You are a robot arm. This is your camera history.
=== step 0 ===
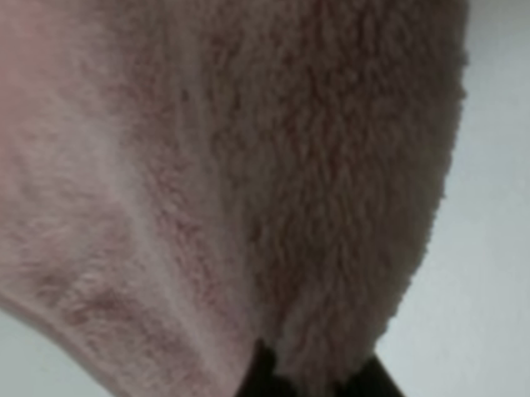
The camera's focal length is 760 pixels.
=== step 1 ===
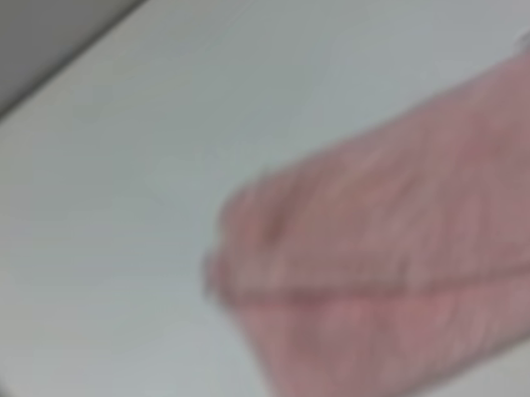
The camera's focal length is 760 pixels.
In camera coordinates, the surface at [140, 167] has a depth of 0.544 metres.
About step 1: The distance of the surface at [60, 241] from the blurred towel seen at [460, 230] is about 0.269 metres.
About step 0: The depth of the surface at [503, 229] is 0.220 metres.
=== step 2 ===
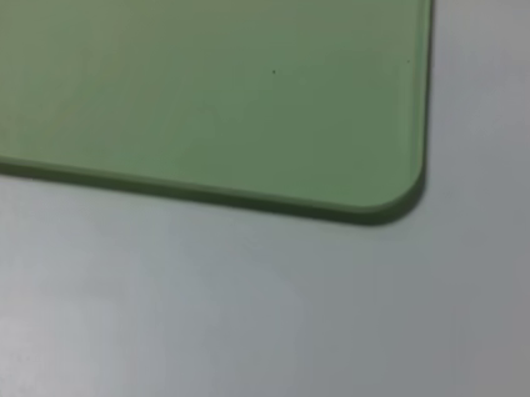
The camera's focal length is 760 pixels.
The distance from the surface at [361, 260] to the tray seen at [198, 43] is 0.164 metres.
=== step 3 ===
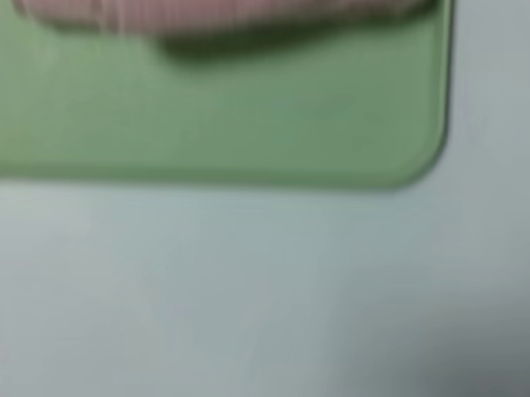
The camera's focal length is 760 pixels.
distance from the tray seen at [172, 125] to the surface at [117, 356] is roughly 0.123 metres
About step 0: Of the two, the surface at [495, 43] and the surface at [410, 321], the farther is the surface at [410, 321].
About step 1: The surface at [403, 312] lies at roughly 0.437 metres from the camera.
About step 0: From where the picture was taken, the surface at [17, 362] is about 0.273 metres away.
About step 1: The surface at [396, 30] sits 0.544 metres from the camera.
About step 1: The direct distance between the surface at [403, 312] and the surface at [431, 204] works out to 0.074 metres.
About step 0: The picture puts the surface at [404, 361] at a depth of 0.241 metres.
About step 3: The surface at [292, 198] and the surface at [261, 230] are 0.022 metres apart.
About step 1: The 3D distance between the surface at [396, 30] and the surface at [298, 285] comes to 0.205 metres.
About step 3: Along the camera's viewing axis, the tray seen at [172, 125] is 0.384 metres out.
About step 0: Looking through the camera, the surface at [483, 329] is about 0.232 metres away.
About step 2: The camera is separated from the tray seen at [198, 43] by 0.448 metres.
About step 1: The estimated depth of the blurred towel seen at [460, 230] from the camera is 0.456 metres.
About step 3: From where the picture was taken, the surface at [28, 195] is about 0.392 metres away.
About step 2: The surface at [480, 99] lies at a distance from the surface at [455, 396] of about 0.173 metres.
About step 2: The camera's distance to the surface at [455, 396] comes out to 0.352 metres.
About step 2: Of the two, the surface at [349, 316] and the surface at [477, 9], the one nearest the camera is the surface at [349, 316].
